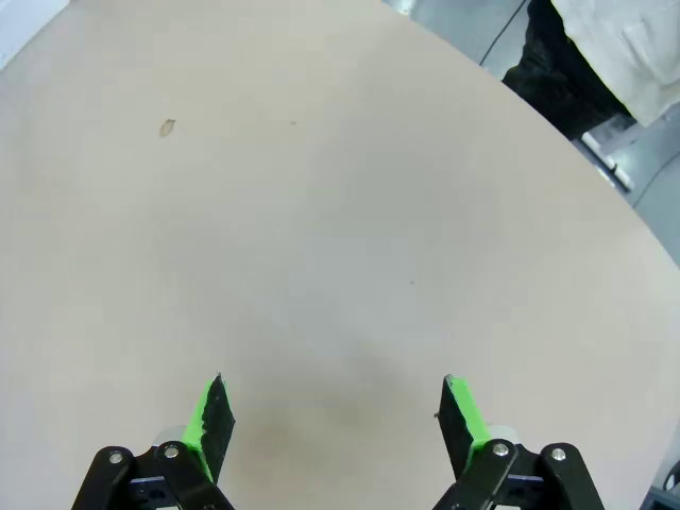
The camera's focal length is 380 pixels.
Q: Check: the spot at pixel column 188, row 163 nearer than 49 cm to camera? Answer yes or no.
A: Yes.
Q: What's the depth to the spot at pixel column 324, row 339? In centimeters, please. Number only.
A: 24.8
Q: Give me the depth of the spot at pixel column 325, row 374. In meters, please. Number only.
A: 0.244
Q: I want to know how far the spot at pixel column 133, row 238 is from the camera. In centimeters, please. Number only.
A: 23.8
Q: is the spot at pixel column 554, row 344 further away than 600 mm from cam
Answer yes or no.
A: No.
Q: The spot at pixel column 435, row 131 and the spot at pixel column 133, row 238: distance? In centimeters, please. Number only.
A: 24.2
